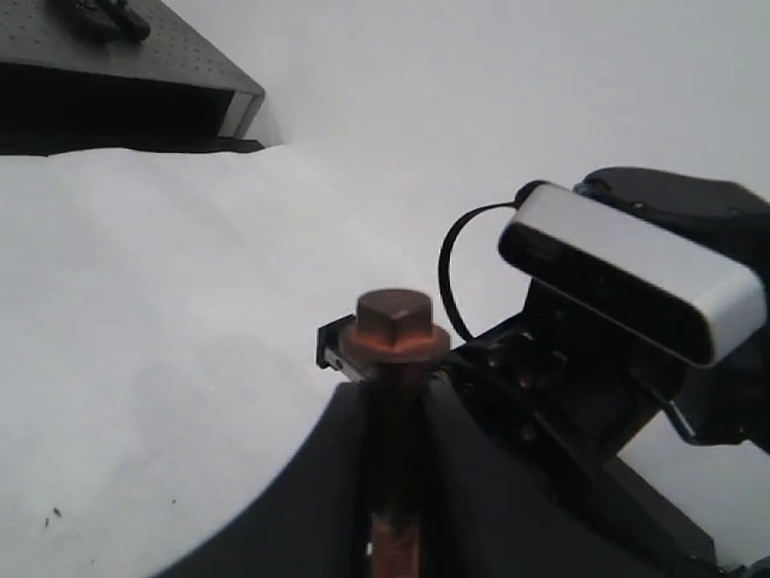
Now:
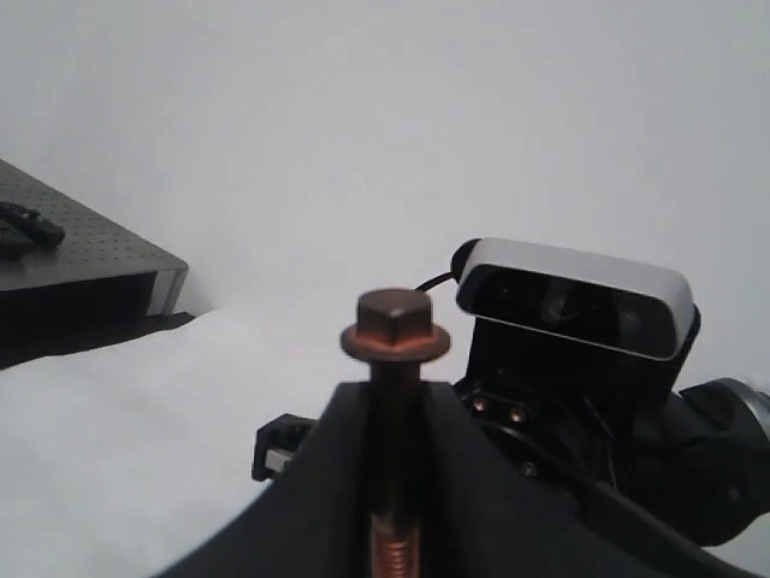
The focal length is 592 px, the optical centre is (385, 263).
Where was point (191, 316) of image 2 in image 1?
[262, 145]
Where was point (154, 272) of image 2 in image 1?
[232, 92]
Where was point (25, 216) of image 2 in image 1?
[114, 2]
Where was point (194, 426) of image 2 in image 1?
[255, 248]
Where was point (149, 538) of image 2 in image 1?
[206, 335]
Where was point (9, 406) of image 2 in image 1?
[85, 186]
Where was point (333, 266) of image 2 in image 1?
[414, 122]
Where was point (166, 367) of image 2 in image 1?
[234, 187]
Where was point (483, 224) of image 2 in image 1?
[587, 105]
